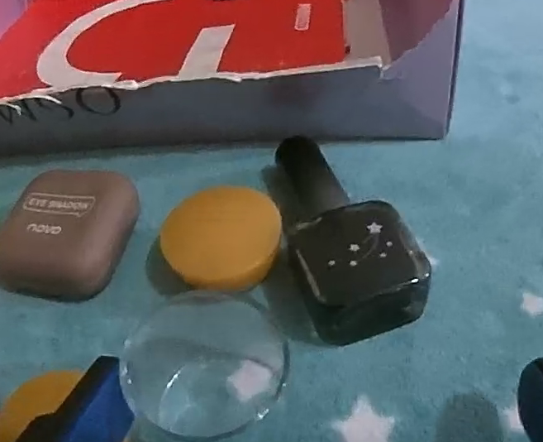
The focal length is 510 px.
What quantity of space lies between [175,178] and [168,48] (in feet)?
0.375

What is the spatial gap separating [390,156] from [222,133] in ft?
0.218

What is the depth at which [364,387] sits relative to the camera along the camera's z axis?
0.423 ft

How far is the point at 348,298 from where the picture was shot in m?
0.127

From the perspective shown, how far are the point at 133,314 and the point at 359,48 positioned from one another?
17.7cm

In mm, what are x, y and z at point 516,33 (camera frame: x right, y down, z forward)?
(141, -111, 257)

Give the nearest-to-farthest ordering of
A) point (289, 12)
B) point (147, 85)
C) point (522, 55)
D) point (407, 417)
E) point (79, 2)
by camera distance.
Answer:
point (407, 417) → point (147, 85) → point (522, 55) → point (289, 12) → point (79, 2)

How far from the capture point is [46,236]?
6.19 inches

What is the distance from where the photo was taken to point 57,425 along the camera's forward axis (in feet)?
0.276

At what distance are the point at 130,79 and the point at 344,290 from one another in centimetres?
18.1

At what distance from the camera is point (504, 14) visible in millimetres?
276

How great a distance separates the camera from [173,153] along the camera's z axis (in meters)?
0.206

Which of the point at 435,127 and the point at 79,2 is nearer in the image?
the point at 435,127

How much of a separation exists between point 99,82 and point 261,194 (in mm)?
146

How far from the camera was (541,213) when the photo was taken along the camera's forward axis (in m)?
0.162

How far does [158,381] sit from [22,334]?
0.244ft

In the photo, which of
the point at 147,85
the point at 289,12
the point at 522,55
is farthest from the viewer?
the point at 289,12

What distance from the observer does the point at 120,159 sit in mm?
207

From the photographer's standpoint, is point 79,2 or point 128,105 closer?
point 128,105

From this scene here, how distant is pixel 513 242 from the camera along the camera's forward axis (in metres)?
0.155

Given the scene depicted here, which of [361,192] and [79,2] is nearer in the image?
[361,192]

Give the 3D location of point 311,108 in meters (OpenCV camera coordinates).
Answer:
(0.014, -0.041, 0.182)

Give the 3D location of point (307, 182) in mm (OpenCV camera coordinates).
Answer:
(11, -12, 163)
